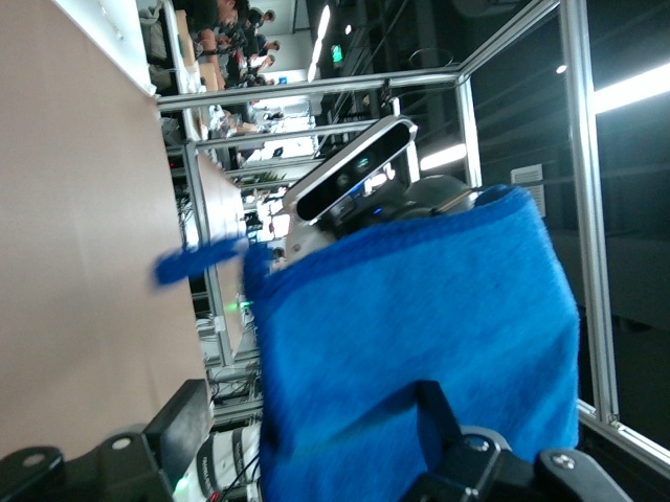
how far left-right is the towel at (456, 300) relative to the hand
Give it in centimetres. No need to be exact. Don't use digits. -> right: six centimetres
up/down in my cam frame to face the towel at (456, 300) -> up
